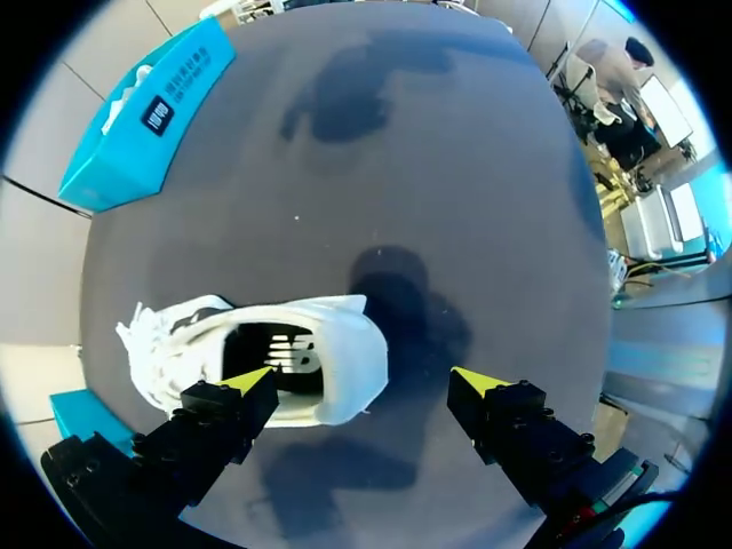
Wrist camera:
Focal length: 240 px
Q1. How far away from the viewer does the spot at column 532, row 225 sit? Round it.
A1. About 8 inches from the camera.

Q2. depth from camera for the spot at column 558, row 287
Round it.
A2. Depth: 8 inches.

Q3. The spot at column 536, row 355 — depth? Round it.
A3. Depth: 8 inches.

Q4. What's the camera depth reading for the spot at column 392, row 248? Round it.
A4. The camera is 9 inches from the spot at column 392, row 248.

